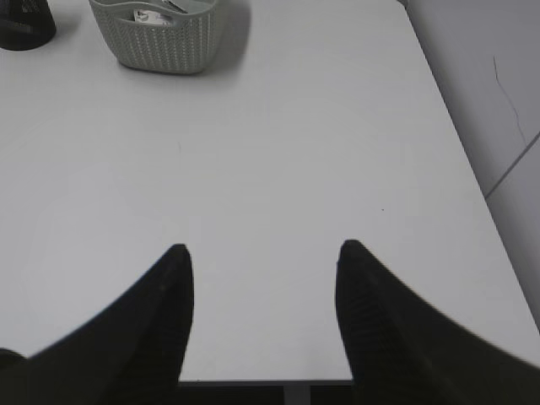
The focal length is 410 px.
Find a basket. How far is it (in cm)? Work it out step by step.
Position in the image: (182, 46)
Opposite edges: (104, 37), (220, 37)
Size in pixels = 220 − 104 = 116 px
True size ≈ 13.3 cm
Depth = focal length × true size / size in pixels = 410 × 13.3 / 116 = 47.0 cm
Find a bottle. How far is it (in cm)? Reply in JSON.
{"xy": [27, 23], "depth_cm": 51.4}
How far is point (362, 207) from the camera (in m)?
0.414
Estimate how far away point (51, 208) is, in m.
0.389
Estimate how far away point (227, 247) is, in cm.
37.6
